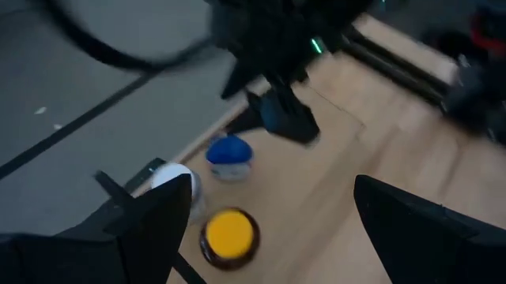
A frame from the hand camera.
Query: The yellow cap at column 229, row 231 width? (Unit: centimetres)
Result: 5.0
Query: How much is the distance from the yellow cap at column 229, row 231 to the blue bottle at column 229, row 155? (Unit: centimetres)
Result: 12.2
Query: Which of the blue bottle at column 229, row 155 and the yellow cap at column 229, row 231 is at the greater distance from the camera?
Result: blue bottle
